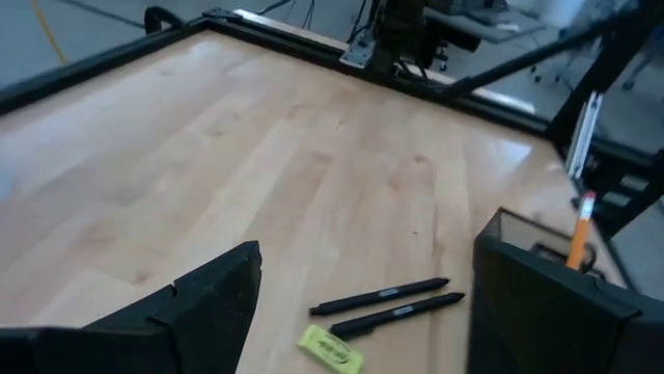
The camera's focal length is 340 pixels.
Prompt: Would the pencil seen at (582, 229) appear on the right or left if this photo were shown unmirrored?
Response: Right

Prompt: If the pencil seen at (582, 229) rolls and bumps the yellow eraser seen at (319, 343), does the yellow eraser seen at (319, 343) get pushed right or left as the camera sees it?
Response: Left

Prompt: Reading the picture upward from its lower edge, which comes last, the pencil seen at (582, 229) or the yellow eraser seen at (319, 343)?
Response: The pencil

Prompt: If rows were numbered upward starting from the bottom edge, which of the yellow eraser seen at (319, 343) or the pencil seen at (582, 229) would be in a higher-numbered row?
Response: The pencil

